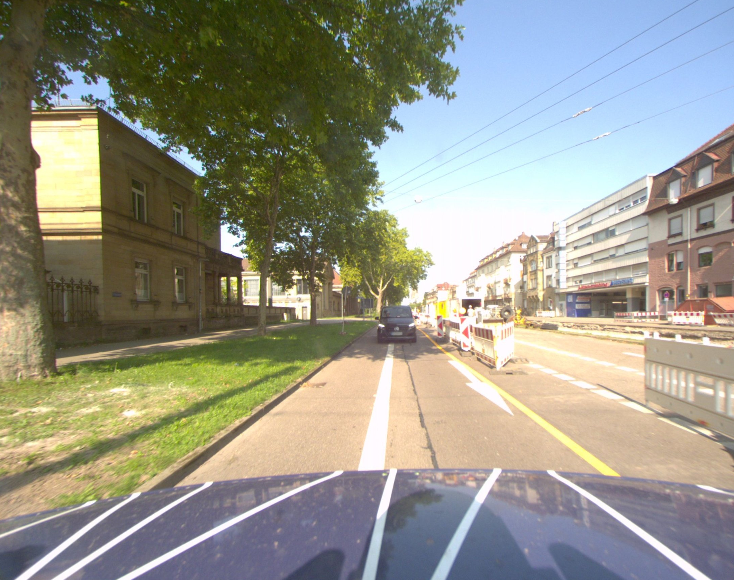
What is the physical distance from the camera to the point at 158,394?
5953 millimetres

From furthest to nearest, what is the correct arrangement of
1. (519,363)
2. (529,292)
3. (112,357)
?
(529,292)
(112,357)
(519,363)

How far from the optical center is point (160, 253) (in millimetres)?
17160

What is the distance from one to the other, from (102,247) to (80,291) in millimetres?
1984

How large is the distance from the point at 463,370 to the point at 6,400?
28.3 feet

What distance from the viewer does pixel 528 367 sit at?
7712 mm

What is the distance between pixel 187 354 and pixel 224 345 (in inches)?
104

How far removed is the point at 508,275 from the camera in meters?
74.1

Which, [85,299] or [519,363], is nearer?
[519,363]

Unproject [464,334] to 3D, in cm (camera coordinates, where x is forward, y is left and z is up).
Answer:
(974, -324, -148)

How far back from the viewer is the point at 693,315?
823 inches

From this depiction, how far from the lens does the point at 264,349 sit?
38.8ft

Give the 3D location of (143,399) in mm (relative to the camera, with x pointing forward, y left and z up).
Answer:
(5621, 3874, -1935)

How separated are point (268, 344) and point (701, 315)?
29.7 m

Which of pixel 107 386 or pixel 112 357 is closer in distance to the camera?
pixel 107 386

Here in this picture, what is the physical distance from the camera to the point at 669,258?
29.4 m

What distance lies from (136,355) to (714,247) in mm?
41369

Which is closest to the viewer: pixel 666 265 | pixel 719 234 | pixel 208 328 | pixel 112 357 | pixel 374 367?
pixel 374 367

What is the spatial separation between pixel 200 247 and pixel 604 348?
21733mm

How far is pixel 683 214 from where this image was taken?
27932mm

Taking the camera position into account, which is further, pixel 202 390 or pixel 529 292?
pixel 529 292

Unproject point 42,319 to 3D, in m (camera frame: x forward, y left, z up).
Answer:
(6.08, 5.79, -0.57)

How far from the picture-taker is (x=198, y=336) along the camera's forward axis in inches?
705
